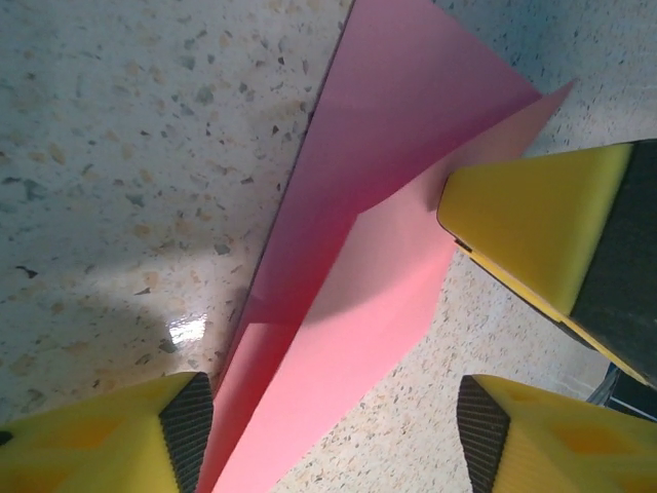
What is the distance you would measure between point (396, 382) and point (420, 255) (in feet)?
0.22

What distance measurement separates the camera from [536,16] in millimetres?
158

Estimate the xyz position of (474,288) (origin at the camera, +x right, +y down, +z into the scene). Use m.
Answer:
(0.071, 0.021, 0.194)

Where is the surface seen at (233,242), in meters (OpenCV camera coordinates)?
(-0.023, -0.001, 0.099)

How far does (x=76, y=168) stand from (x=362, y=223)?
0.233ft

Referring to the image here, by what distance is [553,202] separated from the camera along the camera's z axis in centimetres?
8.4

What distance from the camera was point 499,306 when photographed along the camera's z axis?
221mm

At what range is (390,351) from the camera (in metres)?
0.16

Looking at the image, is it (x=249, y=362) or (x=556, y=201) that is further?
(x=249, y=362)

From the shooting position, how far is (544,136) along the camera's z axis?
194mm

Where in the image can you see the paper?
[349, 258]

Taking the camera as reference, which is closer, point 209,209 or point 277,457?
point 209,209

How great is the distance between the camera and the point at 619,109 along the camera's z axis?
255mm

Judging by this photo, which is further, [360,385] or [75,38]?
[360,385]

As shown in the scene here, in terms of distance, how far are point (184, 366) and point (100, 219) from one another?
0.141ft

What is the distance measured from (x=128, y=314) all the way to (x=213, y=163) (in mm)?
38

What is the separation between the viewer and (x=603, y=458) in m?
0.06

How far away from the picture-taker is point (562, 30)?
0.573 ft
